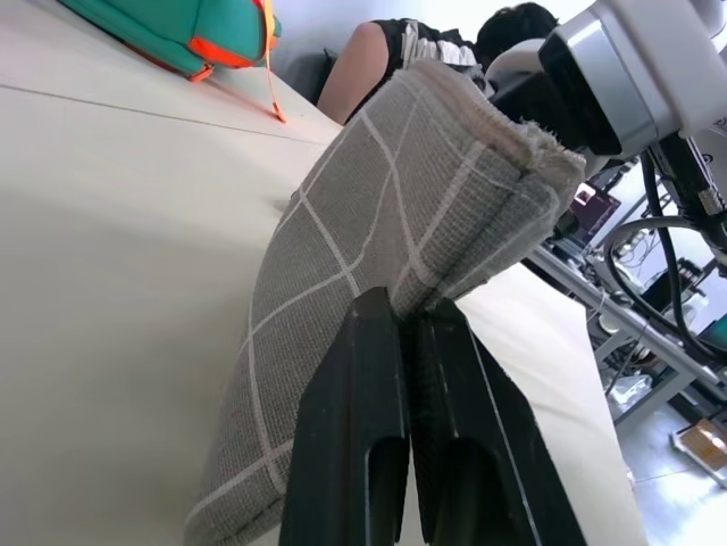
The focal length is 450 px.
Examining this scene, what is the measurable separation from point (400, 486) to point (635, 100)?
0.123 metres

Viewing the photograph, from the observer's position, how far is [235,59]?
0.455 metres

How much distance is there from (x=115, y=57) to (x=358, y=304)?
36.5 centimetres

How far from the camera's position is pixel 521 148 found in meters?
0.068

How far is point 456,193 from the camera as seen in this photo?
7.3cm

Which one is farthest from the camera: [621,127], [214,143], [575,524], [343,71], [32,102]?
[343,71]

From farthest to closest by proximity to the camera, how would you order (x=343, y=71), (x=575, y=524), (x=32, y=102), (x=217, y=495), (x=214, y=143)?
(x=343, y=71), (x=214, y=143), (x=32, y=102), (x=217, y=495), (x=575, y=524)

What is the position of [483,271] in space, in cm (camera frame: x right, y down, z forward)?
(2.1, 0.0, 7.5)

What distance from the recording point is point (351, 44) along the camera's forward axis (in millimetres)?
943

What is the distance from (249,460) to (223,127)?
30.8cm

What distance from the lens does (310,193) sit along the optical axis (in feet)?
0.520

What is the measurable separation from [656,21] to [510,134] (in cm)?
8.2

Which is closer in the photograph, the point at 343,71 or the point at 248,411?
the point at 248,411

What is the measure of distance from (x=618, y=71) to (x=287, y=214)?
114 millimetres

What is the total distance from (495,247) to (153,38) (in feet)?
1.409

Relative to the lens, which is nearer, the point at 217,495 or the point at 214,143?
the point at 217,495

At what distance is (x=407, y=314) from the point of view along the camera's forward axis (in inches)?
2.99

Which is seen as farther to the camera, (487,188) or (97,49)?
(97,49)

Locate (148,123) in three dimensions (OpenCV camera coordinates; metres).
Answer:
(-0.135, -0.096, 0.283)

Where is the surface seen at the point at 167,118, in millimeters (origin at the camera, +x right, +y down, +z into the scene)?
(-133, -107, 307)

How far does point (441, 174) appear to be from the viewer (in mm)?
77

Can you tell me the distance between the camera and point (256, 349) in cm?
12.2

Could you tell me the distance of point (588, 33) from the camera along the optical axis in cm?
11.9
